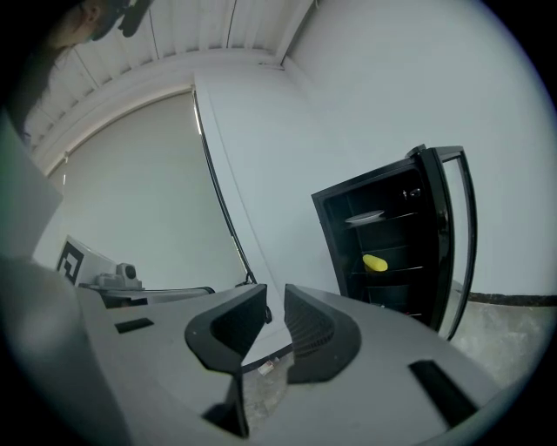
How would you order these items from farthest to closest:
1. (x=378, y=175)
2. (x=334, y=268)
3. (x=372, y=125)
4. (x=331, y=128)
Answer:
(x=331, y=128)
(x=372, y=125)
(x=334, y=268)
(x=378, y=175)

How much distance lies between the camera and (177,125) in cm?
87.1

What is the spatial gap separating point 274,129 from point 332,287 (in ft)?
4.318

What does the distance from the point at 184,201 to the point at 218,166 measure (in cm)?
42.0

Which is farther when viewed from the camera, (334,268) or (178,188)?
(178,188)

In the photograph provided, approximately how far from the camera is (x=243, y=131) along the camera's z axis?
823mm

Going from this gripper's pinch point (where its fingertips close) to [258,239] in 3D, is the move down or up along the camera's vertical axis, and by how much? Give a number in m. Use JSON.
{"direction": "down", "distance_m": 0.064}

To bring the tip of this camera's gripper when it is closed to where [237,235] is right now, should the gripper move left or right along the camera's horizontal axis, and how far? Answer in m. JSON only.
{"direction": "left", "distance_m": 0.237}

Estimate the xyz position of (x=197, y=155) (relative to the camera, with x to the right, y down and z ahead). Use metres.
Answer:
(-0.683, -0.548, 0.933)

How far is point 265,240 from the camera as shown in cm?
80.4

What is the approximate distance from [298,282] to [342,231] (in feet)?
1.678

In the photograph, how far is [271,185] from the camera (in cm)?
85.1

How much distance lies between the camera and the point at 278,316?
0.776 metres

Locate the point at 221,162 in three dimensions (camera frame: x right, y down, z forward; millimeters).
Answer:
(-363, -371, 758)

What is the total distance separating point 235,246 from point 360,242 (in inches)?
33.77

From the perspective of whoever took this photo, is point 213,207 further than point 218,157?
Yes

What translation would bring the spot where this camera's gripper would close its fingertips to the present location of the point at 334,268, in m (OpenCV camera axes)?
(0.230, 0.138, 0.377)

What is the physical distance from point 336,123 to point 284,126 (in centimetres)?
45.3

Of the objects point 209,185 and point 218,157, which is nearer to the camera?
point 218,157

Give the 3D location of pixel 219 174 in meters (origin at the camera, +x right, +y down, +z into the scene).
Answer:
(-0.363, -0.285, 0.748)

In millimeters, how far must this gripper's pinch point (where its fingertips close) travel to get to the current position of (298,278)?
831

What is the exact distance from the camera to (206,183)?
0.949m

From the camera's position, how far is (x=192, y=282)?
83.0cm

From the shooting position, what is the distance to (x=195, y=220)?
897 mm

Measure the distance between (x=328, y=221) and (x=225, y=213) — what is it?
30.16 inches

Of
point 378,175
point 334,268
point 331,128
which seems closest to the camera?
point 378,175

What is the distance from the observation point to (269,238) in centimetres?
81.4
